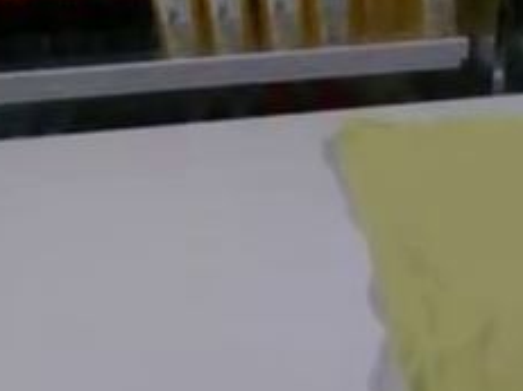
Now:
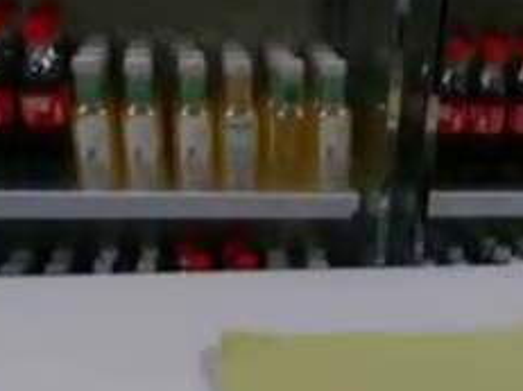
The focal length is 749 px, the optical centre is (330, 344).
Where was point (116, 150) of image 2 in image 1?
[198, 9]
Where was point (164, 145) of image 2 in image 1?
out of view
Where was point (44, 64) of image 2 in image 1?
out of view
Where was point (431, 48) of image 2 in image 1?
out of view
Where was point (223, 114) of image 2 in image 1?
out of view
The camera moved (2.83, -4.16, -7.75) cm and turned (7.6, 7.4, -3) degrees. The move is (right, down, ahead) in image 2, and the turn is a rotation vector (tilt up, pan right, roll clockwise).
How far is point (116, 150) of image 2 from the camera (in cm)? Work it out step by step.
Same point in image 1: (198, 9)
Lens distortion: small
Without the rotation = (198, 9) rotated by (-7.6, -7.4, 3) degrees = (120, 106)
Shift in y = 106 - 150 = -44 px
Pixels from centre = 106 - 344 = -238 px
Depth = (focal length × move down - pixels from centre × move ahead) / shift = (749 × (-4.16) - (-238) × (-7.75)) / (-44) = (-3115.84 - 1844.5) / (-44) = -4960.34 / (-44) = 112.7 cm
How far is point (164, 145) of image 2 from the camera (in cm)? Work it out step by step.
Same point in image 1: out of view, so can't triangulate
Estimated depth ≈ 113.0 cm
